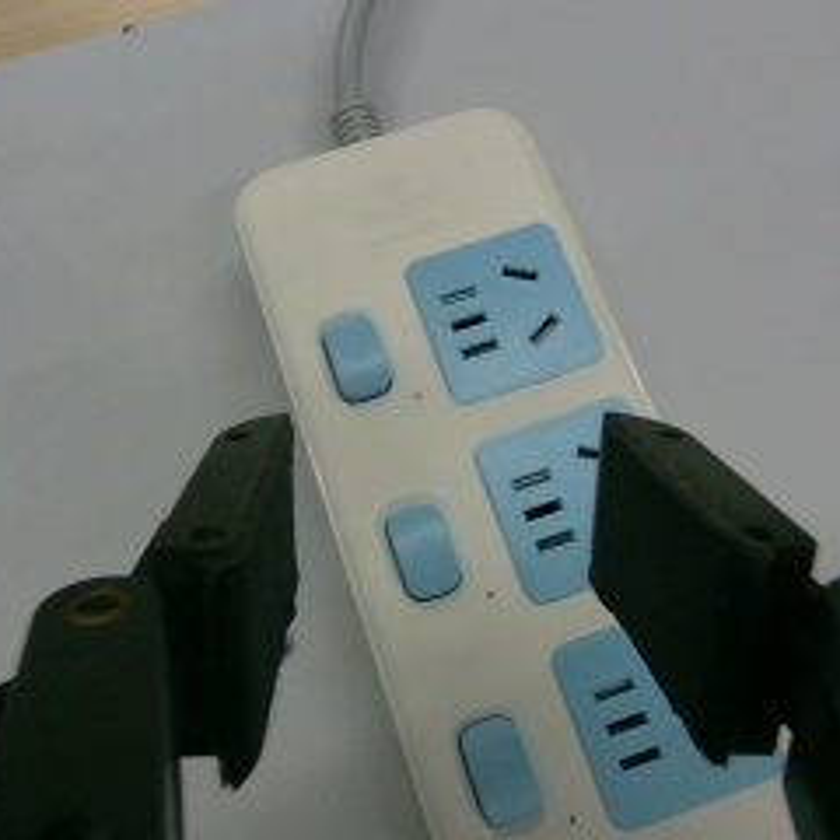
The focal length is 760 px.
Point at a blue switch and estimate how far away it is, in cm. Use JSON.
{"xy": [355, 355], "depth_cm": 15.8}
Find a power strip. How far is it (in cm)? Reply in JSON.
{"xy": [460, 372], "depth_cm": 15.8}
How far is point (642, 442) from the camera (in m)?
0.090
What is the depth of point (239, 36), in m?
0.218
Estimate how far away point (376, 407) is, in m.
0.156
